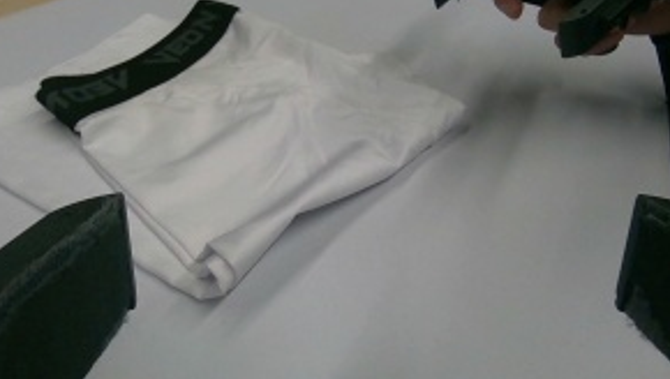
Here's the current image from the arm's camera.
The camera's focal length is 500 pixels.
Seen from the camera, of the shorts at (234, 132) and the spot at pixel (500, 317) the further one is the shorts at (234, 132).
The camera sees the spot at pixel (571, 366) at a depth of 8.7 inches.
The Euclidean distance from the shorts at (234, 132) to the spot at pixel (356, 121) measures 3.1 inches.
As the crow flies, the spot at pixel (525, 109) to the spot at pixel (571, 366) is 8.5 inches.
